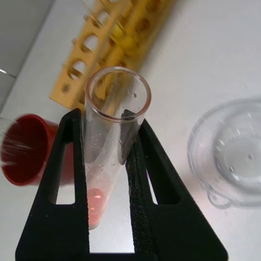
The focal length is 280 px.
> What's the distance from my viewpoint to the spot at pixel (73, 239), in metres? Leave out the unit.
0.071
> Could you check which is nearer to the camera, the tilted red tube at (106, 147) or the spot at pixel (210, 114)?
tilted red tube at (106, 147)
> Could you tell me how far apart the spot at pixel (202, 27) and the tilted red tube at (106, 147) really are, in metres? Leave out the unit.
0.268
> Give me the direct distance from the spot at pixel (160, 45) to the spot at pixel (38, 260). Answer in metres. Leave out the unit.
0.318
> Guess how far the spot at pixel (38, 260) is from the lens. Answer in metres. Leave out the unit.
0.064
